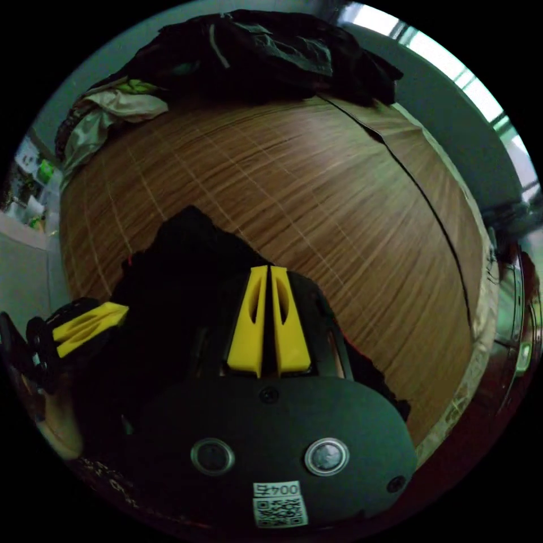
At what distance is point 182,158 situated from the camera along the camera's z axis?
0.597 ft

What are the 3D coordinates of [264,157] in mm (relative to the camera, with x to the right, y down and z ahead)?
(-12, -176, 197)

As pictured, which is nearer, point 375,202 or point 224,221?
point 224,221

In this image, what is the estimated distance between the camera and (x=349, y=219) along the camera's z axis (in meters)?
0.20

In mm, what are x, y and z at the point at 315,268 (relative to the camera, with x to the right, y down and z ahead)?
(52, -9, 189)

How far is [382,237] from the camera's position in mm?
209

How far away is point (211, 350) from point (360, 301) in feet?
0.64

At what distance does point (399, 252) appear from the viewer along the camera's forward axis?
0.21m

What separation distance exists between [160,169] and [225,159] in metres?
0.11

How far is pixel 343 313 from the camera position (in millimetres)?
188

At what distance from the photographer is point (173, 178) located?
0.581ft

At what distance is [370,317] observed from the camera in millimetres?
193

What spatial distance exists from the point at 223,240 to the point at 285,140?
0.20 meters

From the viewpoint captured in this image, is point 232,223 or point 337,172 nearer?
point 232,223

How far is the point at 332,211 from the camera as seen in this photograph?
201 millimetres

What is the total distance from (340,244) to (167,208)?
0.24 m

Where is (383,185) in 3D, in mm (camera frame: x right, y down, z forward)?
(208, -168, 224)

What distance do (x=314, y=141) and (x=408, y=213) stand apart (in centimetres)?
22.5

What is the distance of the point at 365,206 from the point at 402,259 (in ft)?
0.36

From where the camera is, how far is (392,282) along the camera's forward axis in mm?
204
